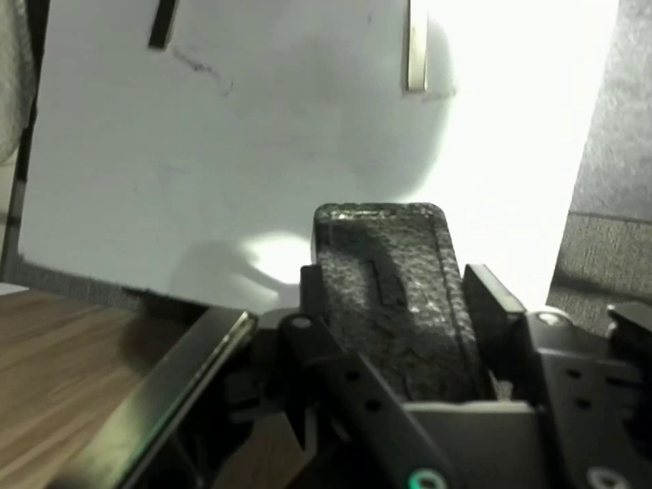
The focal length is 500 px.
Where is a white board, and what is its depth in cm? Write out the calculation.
Location: (204, 136)
Endpoints: (30, 156), (581, 156)
Size in the image = 581 − 30 = 551 px
Physical size ≈ 30.1 cm
Distance from the camera = focal length × physical size ÷ size in the image = 500 × 30.1 ÷ 551 = 27.3 cm
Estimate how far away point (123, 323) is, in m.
1.102
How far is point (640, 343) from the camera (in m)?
0.113
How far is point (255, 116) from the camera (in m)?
0.268
